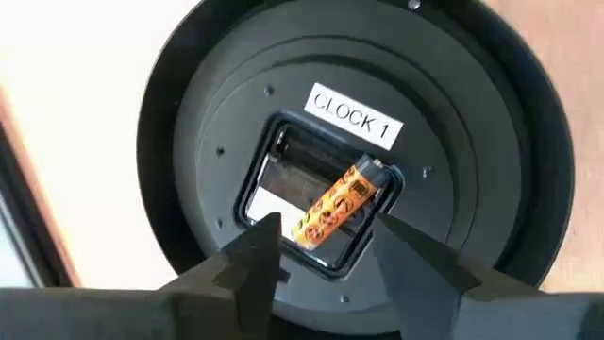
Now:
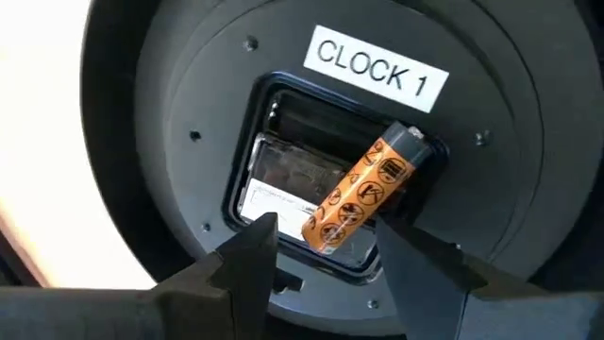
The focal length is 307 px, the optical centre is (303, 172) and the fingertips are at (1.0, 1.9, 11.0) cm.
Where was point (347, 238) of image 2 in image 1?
[324, 238]
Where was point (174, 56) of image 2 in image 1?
[212, 92]
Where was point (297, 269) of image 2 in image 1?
[287, 264]
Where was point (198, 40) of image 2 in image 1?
[232, 83]
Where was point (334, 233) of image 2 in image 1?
[315, 233]
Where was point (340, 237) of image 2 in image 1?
[319, 236]
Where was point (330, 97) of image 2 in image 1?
[320, 133]
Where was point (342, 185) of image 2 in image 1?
[324, 197]
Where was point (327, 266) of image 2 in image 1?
[309, 264]
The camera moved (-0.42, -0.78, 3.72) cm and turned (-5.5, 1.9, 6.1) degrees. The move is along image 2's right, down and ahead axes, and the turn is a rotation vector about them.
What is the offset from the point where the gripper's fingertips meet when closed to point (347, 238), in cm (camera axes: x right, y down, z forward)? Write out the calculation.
In image 1: (324, 238)
Lens distortion: small
Without the rotation = (324, 238) rotated by (5.5, -1.9, -6.1) degrees = (319, 206)
Parallax in y = 206 − 238 = -32 px
Pixels from centre = 206 − 172 = 34 px
Depth = (focal length × move down − pixels from centre × move ahead) / parallax = (307 × (-0.78) − 34 × 3.72) / (-32) = (-239.46 − 126.48) / (-32) = -365.94 / (-32) = 11.4 cm
Right of the camera = (x − centre x) × depth / focal length = (347 − 303) × 11.4 / 307 = 1.6 cm
Down from the camera = (y − centre y) × depth / focal length = (238 − 172) × 11.4 / 307 = 2.5 cm
Offset = (right, down, depth) − fingertips = (1.6, 2.5, 11.4) − (1.0, 1.9, 11.0) = (0.6, 0.6, 0.4) cm
Would the fingertips close on that exact spot? yes
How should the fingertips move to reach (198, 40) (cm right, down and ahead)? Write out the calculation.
In image 1: (232, 83)
Lens distortion: small
Without the rotation = (232, 83) rotated by (5.5, -1.9, -6.1) degrees = (208, 58)
Parallax in y = 58 − 40 = 18 px
Pixels from centre = 58 − 172 = -114 px
Depth = (focal length × move down − pixels from centre × move ahead) / parallax = (307 × (-0.78) − (-114) × 3.72) / 18 = (-239.46 − (-424.08)) / 18 = 184.62 / 18 = 10.3 cm
Right of the camera = (x − centre x) × depth / focal length = (198 − 303) × 10.3 / 307 = -3.5 cm
Down from the camera = (y − centre y) × depth / focal length = (40 − 172) × 10.3 / 307 = -4.4 cm
Offset = (right, down, depth) − fingertips = (-3.5, -4.4, 10.3) − (1.0, 1.9, 11.0) = (-4.5, -6.3, -0.7) cm
Would the fingertips close on that exact spot? no
